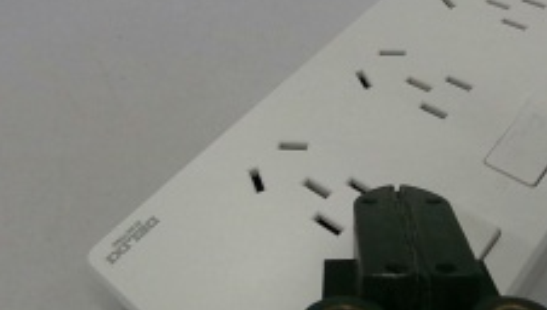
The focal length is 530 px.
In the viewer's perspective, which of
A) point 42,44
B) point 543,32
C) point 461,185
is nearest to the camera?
point 461,185

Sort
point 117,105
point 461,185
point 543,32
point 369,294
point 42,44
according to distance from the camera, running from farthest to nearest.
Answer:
point 42,44, point 117,105, point 543,32, point 461,185, point 369,294

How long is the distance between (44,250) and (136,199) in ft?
0.096

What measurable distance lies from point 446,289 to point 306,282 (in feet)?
0.142

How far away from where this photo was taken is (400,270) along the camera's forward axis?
2.98 inches

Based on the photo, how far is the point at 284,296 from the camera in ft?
0.362

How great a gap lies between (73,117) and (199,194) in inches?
3.49

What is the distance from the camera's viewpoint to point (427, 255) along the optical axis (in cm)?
7.7

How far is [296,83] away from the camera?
0.502 feet

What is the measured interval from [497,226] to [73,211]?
0.126 metres

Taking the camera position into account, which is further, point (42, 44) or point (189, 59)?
point (42, 44)

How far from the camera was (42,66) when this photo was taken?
0.226 meters

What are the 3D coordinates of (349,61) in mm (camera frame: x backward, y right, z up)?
(-155, 23, 27)

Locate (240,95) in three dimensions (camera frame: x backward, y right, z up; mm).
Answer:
(-191, -11, 21)

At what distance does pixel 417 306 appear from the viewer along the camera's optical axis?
0.240 ft

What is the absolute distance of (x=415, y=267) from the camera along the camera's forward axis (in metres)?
0.075

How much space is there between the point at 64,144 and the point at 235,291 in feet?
0.350

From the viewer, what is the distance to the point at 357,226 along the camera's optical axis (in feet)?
0.288

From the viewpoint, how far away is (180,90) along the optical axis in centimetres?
19.9

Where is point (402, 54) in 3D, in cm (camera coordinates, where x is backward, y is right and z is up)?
(-15.2, 3.8, 2.9)

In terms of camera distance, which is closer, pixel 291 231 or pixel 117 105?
pixel 291 231

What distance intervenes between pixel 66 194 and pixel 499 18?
145mm

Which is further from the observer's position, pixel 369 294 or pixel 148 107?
pixel 148 107
